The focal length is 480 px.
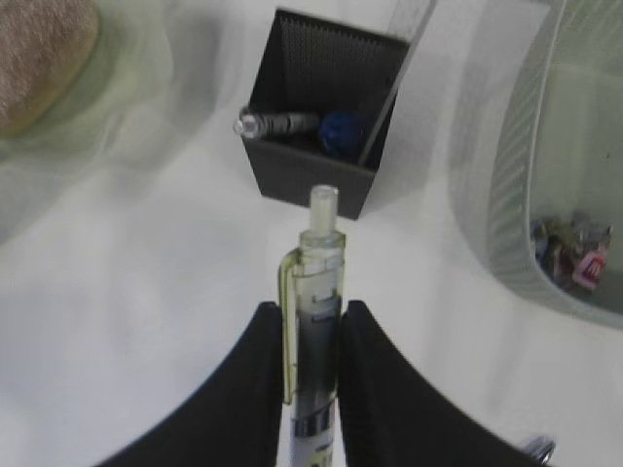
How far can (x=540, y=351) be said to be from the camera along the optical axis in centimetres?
31.9

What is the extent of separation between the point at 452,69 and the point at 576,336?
20.7 cm

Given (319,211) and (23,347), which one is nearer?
(319,211)

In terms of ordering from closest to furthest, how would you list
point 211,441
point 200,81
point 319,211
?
point 211,441, point 319,211, point 200,81

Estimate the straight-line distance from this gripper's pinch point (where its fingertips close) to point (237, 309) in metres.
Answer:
0.213

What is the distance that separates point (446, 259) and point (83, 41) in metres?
0.290

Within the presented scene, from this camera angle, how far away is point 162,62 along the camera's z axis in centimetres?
31.1

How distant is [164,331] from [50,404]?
3.32 inches

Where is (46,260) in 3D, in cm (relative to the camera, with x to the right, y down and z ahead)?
(-18.3, 3.1, 33.1)

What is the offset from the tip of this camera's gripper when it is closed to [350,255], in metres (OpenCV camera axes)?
(0.028, 0.003, 0.211)

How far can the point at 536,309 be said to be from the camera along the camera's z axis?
0.324 metres

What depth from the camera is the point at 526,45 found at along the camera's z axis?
14.46 inches

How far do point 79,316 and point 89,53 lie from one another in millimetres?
184

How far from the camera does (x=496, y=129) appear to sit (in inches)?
13.87

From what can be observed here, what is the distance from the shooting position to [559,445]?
0.306 m

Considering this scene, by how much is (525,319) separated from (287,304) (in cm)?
26.6

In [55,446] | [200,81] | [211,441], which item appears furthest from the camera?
[200,81]

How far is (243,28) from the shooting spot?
0.368 meters

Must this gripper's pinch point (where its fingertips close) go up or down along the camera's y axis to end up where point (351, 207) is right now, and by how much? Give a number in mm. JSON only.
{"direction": "up", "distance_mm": 30}

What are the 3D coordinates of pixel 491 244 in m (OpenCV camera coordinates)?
(0.116, 0.020, 0.313)

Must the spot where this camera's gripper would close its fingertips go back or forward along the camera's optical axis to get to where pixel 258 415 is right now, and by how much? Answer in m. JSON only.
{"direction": "back", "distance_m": 0.049}

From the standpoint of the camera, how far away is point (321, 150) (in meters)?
0.340

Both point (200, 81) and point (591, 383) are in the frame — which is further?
point (200, 81)

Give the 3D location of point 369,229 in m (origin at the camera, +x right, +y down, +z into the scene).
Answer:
(0.040, 0.010, 0.336)

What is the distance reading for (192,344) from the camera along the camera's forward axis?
0.319 metres

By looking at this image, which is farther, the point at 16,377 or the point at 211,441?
the point at 16,377

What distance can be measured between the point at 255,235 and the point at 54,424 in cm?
17.6
